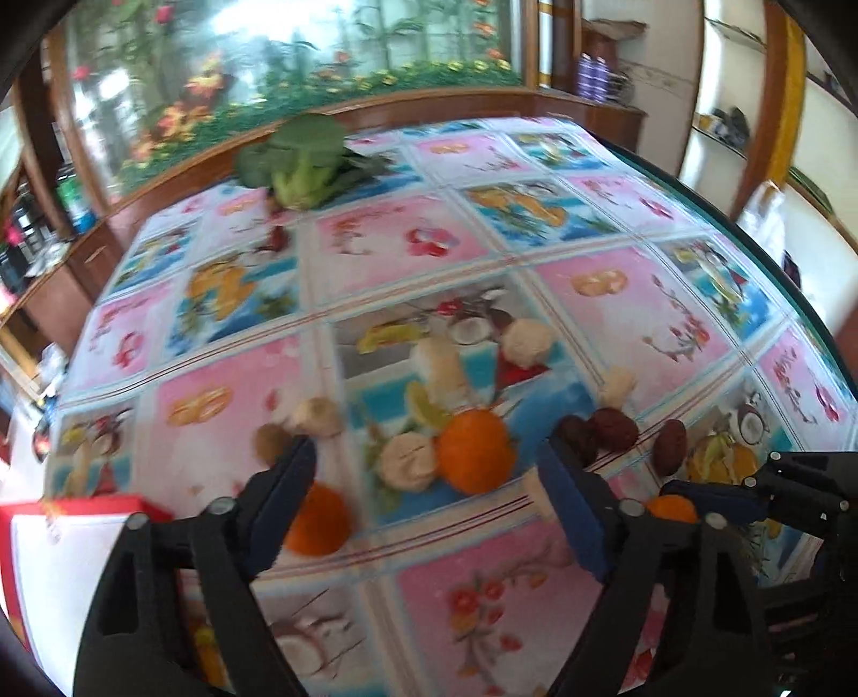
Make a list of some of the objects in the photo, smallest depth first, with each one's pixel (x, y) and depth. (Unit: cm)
1. orange fruit: [321, 526]; 11.1 cm
2. orange fruit: [475, 454]; 11.9 cm
3. brown nut: [669, 452]; 12.4 cm
4. brown nut: [615, 431]; 13.4 cm
5. beige mushroom: [407, 462]; 13.5 cm
6. brown nut: [576, 432]; 13.8 cm
7. brown nut: [271, 440]; 14.0 cm
8. beige mushroom: [619, 383]; 14.2 cm
9. beige mushroom: [316, 416]; 14.7 cm
10. beige mushroom: [526, 343]; 16.6 cm
11. green leafy vegetable: [307, 163]; 27.4 cm

